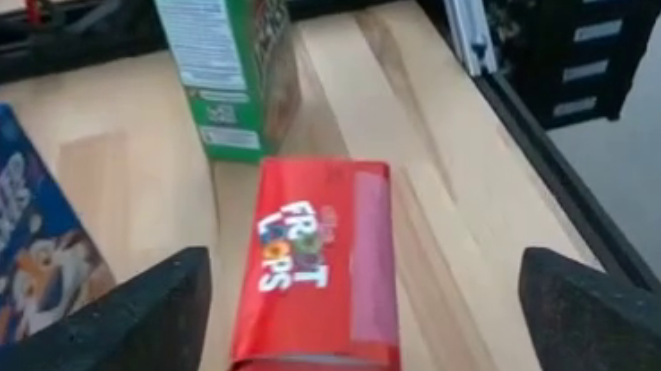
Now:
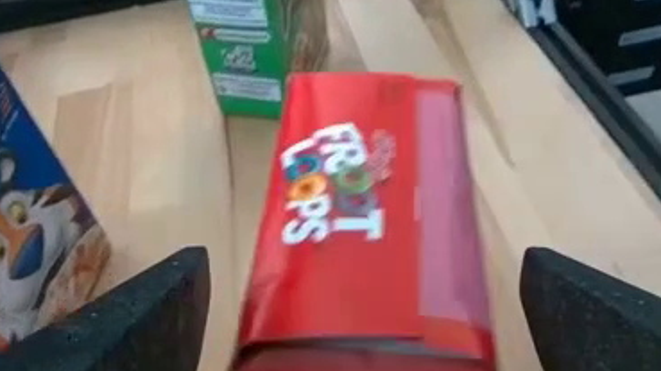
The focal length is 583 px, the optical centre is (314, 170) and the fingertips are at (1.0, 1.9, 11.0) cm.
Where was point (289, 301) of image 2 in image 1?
[264, 332]
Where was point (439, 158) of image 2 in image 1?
[370, 225]
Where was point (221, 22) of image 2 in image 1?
[206, 85]
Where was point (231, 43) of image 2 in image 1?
[215, 102]
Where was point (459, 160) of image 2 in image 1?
[384, 226]
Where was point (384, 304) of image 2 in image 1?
[327, 332]
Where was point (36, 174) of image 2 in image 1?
[57, 224]
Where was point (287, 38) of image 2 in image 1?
[263, 97]
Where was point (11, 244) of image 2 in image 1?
[38, 283]
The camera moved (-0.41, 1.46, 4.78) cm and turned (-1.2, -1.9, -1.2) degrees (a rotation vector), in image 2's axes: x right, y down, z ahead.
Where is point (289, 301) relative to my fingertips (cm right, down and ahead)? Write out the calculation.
Same point in image 1: (264, 332)
Lens distortion: small
Without the rotation = (264, 332) rotated by (1.2, 1.9, 1.2) degrees = (280, 318)
Shift in y = 318 - 301 = 17 px
Pixels from centre = 318 - 170 = 148 px
Depth = (focal length · move down - pixels from centre · move ahead) / shift = (583 · 1.46 - 148 · 4.78) / 17 = (851.18 - 707.44) / 17 = 143.74 / 17 = 8.5 cm
Right of the camera = (x - centre x) · depth / focal length = (289 - 314) · 8.5 / 583 = -0.4 cm
Down from the camera = (y - centre y) · depth / focal length = (301 - 170) · 8.5 / 583 = 1.9 cm
From the fingertips = (right, down, depth) - fingertips = (-0.4, 1.9, 8.5) - (1.0, 1.9, 11.0) = (-1.4, 0.0, -2.5) cm
Is that point where the fingertips would close? yes
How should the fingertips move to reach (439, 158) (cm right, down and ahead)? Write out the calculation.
Same point in image 1: (370, 225)
Lens distortion: small
Without the rotation = (370, 225) rotated by (1.2, 1.9, 1.2) degrees = (388, 214)
Shift in y = 214 - 158 = 56 px
Pixels from centre = 214 - 170 = 44 px
Depth = (focal length · move down - pixels from centre · move ahead) / shift = (583 · 1.46 - 44 · 4.78) / 56 = (851.18 - 210.32) / 56 = 640.86 / 56 = 11.4 cm
Right of the camera = (x - centre x) · depth / focal length = (439 - 314) · 11.4 / 583 = 2.4 cm
Down from the camera = (y - centre y) · depth / focal length = (158 - 170) · 11.4 / 583 = -0.2 cm
From the fingertips = (right, down, depth) - fingertips = (2.4, -0.2, 11.4) - (1.0, 1.9, 11.0) = (1.4, -2.1, 0.4) cm
Is that point where the fingertips would close? no
